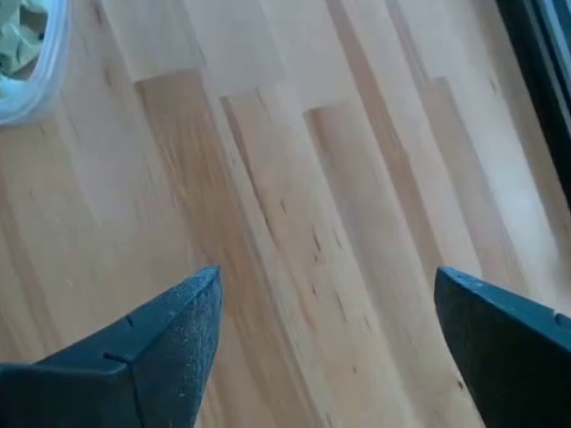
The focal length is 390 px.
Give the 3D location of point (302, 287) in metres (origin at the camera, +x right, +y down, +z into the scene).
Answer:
(0.011, 0.045, 0.236)

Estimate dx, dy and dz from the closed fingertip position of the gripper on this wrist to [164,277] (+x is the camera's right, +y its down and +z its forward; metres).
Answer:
(-0.081, 0.016, 0.107)

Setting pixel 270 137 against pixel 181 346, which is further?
pixel 270 137

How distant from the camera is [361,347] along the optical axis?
242 millimetres

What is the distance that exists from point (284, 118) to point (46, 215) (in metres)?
0.143

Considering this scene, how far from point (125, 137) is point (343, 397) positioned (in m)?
0.201

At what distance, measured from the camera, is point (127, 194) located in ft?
0.703

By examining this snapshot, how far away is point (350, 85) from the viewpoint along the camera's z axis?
254 mm

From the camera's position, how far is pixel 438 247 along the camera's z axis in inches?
10.31

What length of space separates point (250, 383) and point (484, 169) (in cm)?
21.8

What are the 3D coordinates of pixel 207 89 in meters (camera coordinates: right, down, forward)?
(-0.046, -0.073, 0.230)

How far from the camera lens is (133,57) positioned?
0.220 meters

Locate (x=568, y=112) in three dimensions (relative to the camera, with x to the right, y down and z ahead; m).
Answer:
(0.209, -0.075, 0.277)

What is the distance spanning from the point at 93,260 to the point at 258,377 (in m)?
0.113

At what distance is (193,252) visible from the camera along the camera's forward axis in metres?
0.221

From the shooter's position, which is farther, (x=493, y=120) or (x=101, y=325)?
(x=493, y=120)

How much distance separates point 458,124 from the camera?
0.274 m

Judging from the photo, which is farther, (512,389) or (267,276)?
(267,276)

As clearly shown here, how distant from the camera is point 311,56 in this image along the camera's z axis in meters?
0.248

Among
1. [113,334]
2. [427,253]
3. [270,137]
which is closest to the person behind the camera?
[113,334]

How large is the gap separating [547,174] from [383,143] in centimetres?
14.3

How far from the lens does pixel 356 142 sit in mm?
252

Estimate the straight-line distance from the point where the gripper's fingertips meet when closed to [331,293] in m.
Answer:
0.135

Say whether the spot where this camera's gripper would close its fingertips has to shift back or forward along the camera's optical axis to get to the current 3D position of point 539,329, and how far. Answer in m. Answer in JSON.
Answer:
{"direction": "back", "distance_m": 0.042}

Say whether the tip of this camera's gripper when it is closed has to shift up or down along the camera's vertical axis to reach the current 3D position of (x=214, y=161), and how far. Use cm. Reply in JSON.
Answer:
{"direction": "up", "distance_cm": 5.0}

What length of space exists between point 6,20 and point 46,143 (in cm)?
5.8

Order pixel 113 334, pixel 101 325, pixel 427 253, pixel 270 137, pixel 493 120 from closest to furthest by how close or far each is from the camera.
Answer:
pixel 113 334 < pixel 101 325 < pixel 270 137 < pixel 427 253 < pixel 493 120
